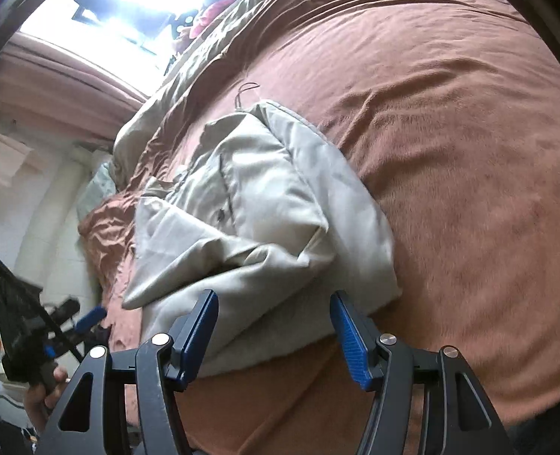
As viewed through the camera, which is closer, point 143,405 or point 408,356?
point 143,405

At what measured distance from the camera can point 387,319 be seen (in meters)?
0.123

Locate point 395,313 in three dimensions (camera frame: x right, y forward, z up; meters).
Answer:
(0.069, 0.121, -0.050)

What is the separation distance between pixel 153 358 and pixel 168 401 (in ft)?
0.063

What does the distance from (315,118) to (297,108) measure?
5.3cm

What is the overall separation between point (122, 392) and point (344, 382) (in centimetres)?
12.4

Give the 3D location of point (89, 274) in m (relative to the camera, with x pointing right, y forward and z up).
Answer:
(-1.016, 0.934, -0.248)

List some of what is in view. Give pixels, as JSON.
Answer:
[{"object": "rust-brown bedspread", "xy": [464, 151]}, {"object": "small dark button", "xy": [220, 216]}]

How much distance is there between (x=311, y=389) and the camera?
5.17 inches

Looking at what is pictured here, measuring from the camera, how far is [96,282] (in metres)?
0.948

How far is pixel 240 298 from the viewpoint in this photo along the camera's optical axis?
0.124 meters

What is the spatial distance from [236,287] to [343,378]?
8.9 cm

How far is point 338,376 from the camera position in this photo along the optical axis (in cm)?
12.5

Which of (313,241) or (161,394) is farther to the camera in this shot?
(313,241)

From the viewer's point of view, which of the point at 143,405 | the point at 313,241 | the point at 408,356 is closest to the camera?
the point at 143,405

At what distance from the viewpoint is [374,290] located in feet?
0.388

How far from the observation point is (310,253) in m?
0.118

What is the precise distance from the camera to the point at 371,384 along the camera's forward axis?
0.061 m
